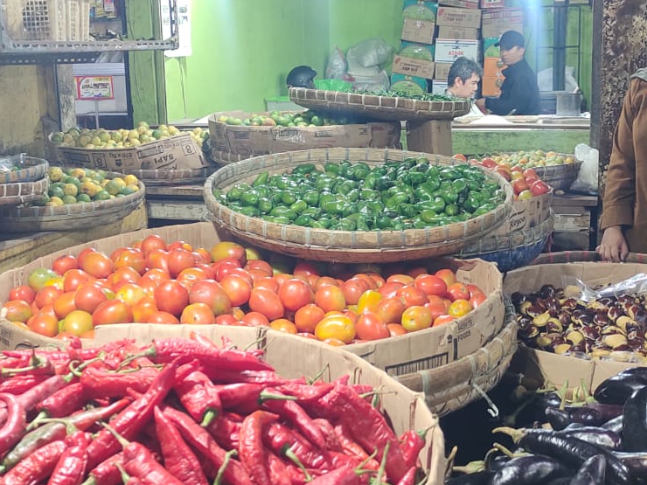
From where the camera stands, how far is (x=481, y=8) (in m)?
14.7

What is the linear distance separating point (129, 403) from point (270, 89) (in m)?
13.0

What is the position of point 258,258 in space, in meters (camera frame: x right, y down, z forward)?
(-0.26, 0.06, 3.59)

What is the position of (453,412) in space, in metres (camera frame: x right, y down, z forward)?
(0.40, 0.53, 2.77)

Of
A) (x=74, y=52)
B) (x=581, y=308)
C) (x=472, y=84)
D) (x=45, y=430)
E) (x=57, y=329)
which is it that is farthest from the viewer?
(x=472, y=84)

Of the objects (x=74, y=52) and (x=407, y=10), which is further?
(x=407, y=10)

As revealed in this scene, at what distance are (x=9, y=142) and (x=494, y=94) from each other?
930 centimetres

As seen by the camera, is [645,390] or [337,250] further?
[337,250]

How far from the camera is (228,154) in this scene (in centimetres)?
628

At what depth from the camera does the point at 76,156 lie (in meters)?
6.36

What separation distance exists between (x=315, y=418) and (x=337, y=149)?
3.10 meters

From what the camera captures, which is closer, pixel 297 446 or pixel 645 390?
pixel 297 446

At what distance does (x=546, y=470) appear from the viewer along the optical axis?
88.1 inches

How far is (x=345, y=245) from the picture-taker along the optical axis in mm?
3279

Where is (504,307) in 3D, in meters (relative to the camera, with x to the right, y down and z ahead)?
(0.61, 0.22, 2.99)

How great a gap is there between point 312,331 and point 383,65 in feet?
40.6

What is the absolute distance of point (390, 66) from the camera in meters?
14.8

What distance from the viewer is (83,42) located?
568cm

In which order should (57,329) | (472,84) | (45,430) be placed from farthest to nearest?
(472,84), (57,329), (45,430)

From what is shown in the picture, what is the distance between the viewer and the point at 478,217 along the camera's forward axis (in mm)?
3495

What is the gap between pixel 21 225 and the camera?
4991 millimetres

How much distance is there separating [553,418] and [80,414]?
4.59 feet

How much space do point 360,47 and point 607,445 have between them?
13.2m
